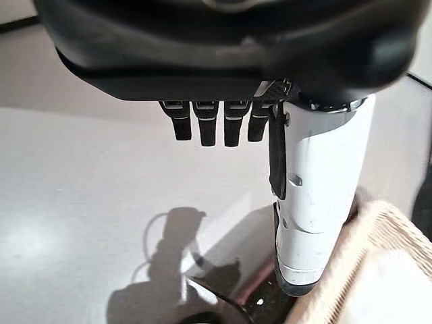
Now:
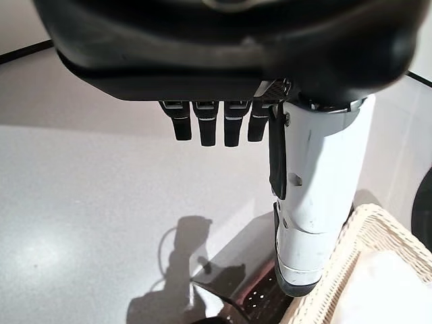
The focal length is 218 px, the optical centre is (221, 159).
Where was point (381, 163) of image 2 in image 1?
[378, 160]
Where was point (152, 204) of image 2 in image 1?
[144, 194]
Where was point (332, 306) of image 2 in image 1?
[338, 309]
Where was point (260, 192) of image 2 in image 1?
[256, 185]
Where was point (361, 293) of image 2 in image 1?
[369, 295]
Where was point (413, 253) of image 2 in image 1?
[422, 253]
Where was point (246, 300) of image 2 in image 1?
[248, 300]
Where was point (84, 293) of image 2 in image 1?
[70, 286]
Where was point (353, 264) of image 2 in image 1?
[360, 264]
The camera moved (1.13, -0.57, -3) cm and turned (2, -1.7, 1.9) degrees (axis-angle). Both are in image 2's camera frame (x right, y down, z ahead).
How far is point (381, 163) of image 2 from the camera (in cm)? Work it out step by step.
Match in image 1: (378, 160)
Lens distortion: small
Without the rotation = (378, 160) rotated by (-2, 1.7, -1.9) degrees = (388, 162)
Disparity in x = 388 − 381 = 7 px, too small to triangulate
Depth ≈ 97.2 cm
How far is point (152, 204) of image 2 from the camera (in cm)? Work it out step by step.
Match in image 1: (144, 194)
Lens distortion: small
Without the rotation = (144, 194) rotated by (-2, 1.7, -1.9) degrees = (152, 204)
Disparity in x = 152 − 152 = 0 px, too small to triangulate
Depth ≈ 64.4 cm
